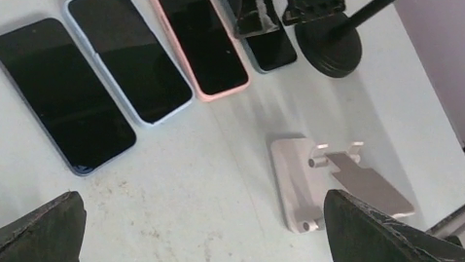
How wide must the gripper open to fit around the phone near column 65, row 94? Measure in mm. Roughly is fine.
68

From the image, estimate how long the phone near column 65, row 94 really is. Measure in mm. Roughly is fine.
144

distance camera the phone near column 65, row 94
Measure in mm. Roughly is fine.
382

